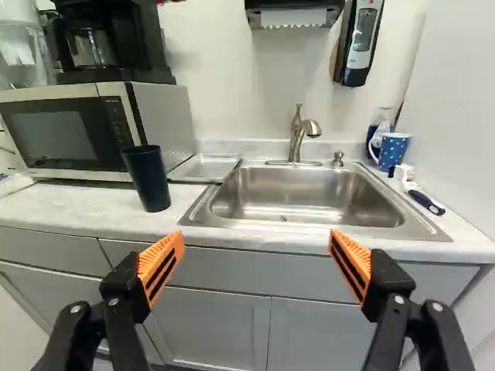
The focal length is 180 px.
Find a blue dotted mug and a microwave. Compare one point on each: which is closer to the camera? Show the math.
Blue dotted mug: at (394, 143), depth ≈ 68.4 cm
Microwave: at (69, 131), depth ≈ 54.1 cm
Compare the depths: 54.1 < 68.4
Answer: microwave
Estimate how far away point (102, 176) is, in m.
0.604
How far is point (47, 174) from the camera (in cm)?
63.1
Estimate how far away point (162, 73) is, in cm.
64.9
